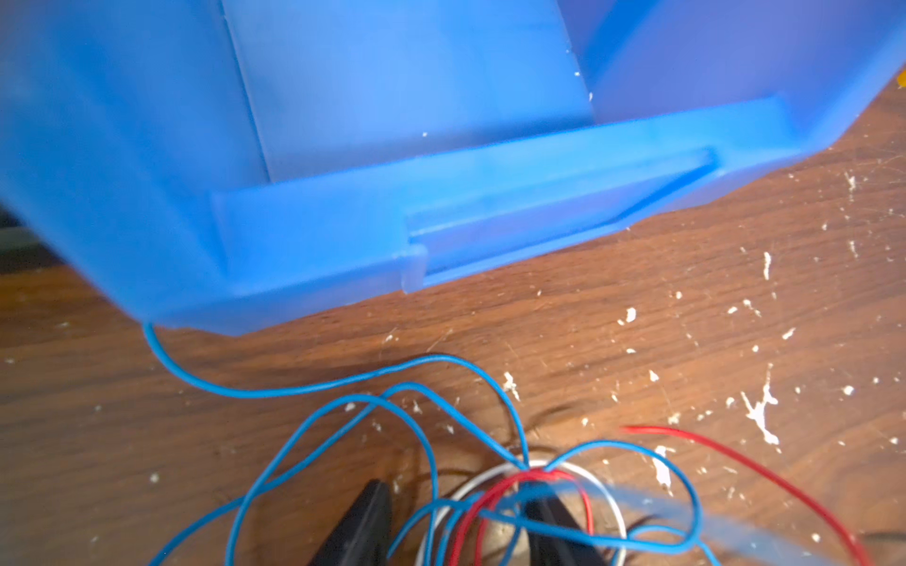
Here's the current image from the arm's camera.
### Is the blue bin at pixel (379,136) to the gripper's left or to its right?
Hmm, left.

### What's the depth to the blue bin?
Looks like 11.1 centimeters.

